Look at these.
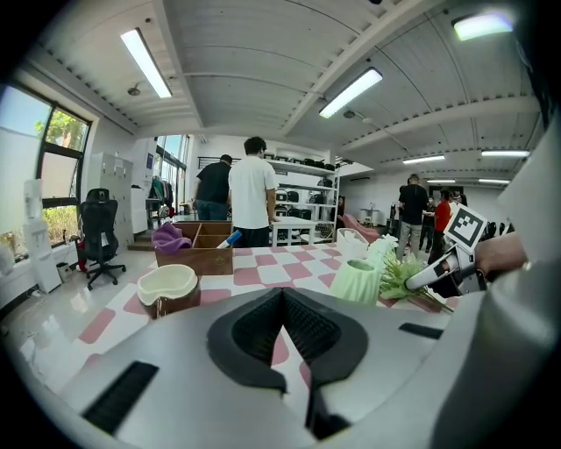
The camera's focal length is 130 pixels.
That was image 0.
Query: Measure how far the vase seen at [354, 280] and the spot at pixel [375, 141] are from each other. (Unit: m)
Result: ~3.95 m
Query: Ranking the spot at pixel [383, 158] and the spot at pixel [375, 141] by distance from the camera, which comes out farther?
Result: The spot at pixel [383, 158]
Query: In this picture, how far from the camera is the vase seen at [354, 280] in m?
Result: ~0.10 m
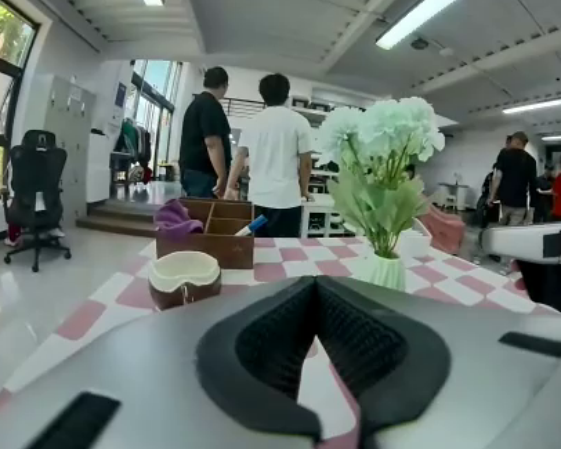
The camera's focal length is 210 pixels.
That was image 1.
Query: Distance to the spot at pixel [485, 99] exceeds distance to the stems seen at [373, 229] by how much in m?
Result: ~2.26 m
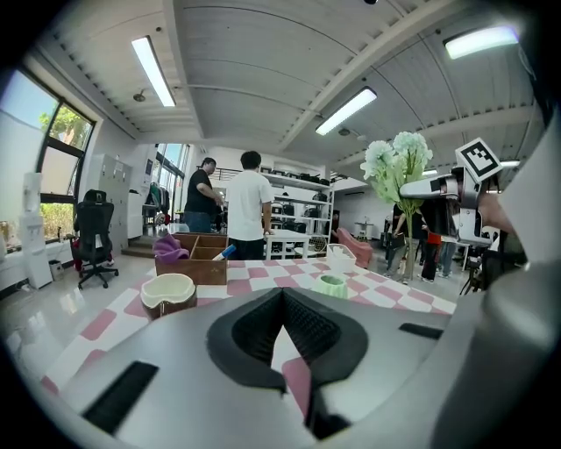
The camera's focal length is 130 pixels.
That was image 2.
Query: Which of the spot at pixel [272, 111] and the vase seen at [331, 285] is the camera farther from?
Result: The spot at pixel [272, 111]
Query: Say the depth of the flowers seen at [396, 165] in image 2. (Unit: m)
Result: ~0.20 m
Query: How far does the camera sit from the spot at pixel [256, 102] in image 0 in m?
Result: ~1.95 m
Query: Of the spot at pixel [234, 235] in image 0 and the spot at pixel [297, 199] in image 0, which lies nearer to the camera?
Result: The spot at pixel [234, 235] in image 0
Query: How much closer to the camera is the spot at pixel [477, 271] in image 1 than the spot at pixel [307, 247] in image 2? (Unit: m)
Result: 1.31 m
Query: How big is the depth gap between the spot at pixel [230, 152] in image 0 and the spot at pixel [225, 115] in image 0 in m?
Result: ~3.86 m
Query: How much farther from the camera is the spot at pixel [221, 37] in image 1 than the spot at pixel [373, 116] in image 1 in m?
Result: ~2.11 m
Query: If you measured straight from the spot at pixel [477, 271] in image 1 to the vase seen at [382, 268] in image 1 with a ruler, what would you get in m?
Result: ~0.42 m
